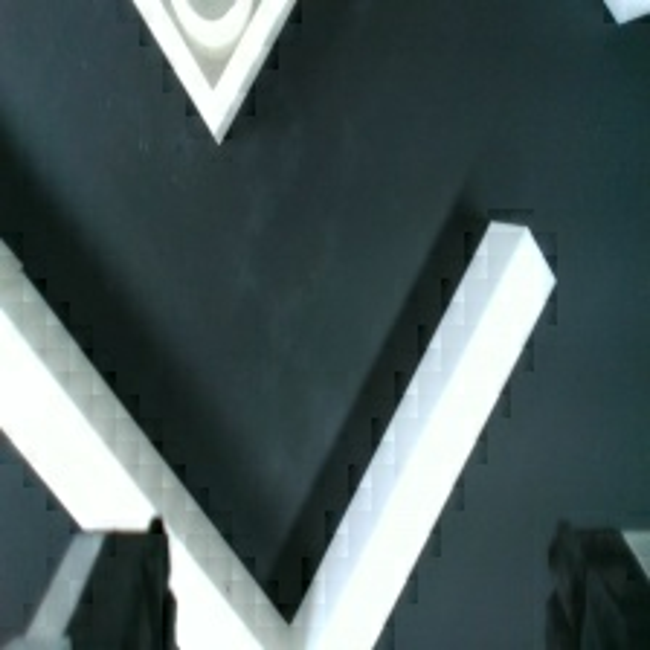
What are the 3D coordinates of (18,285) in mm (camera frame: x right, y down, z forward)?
(-123, -8, 182)

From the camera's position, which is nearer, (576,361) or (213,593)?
(213,593)

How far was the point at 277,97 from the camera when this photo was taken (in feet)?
0.66

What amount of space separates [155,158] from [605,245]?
0.734ft

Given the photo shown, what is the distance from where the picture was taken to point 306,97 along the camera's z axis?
0.670 ft

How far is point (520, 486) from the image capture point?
0.801ft

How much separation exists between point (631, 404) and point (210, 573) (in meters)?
0.23

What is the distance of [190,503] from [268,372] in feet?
0.16

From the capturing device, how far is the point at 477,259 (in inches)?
8.75

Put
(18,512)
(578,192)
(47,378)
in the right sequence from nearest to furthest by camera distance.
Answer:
(47,378)
(18,512)
(578,192)

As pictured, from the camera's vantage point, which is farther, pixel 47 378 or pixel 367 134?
pixel 367 134

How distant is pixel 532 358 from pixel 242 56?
167mm

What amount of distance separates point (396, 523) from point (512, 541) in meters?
0.08

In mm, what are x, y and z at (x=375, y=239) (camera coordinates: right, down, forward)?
(22, -21, 216)

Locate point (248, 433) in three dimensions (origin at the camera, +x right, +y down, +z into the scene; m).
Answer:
(-0.038, 0.030, 0.213)

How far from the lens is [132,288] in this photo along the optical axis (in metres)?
0.20

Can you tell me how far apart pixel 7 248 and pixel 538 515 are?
26.3 centimetres

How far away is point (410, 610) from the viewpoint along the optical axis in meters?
0.24

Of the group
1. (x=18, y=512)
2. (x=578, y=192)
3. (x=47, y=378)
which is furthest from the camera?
(x=578, y=192)

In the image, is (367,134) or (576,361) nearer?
(367,134)

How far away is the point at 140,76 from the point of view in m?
0.19

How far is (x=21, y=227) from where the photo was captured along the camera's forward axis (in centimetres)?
18.9

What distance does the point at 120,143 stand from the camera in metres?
0.19
